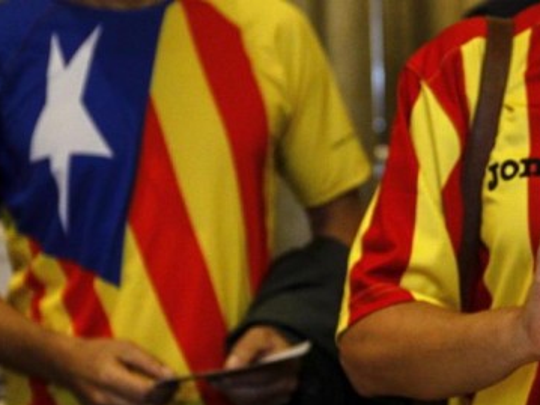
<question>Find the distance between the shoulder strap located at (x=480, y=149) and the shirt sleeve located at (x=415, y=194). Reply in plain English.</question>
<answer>A string stretched from the shoulder strap located at (x=480, y=149) to the shirt sleeve located at (x=415, y=194) would measure 0.2 ft.</answer>
